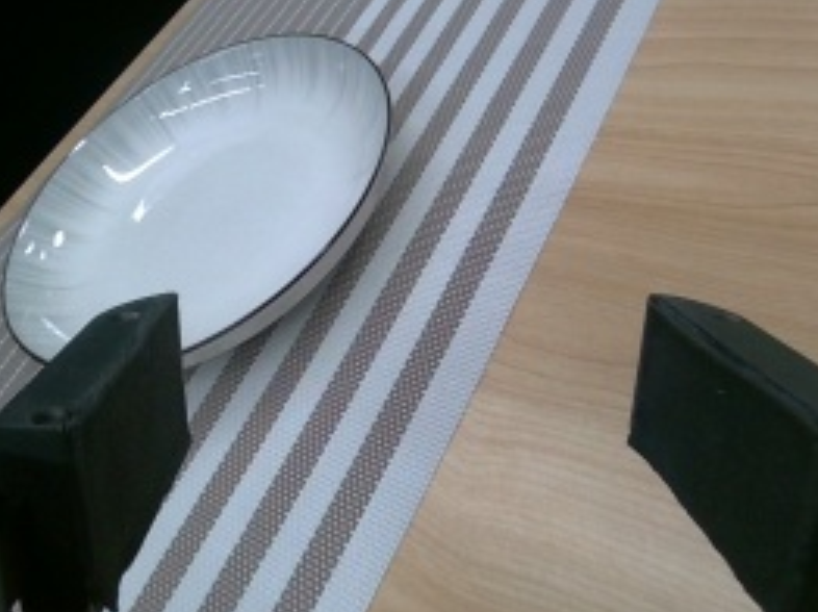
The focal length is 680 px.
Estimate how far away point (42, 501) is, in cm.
6.7
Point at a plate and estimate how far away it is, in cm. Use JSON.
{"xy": [207, 204], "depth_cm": 31.3}
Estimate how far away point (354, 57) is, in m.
0.284
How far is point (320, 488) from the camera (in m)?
0.206
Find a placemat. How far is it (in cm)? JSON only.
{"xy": [494, 10], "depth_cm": 31.2}
